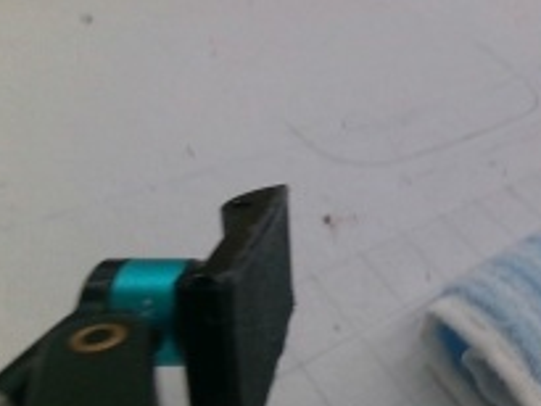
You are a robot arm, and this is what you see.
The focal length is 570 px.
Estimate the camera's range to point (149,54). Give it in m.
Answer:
The camera is 0.262 m from point (149,54).
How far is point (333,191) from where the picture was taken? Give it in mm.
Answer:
Roughly 211 mm.
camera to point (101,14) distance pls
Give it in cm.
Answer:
It's roughly 28.1 cm from the lens.
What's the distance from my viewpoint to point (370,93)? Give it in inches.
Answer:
Approximately 10.4 in.
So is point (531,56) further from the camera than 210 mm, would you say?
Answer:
yes
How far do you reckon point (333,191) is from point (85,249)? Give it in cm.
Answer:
Just about 8.4 cm.
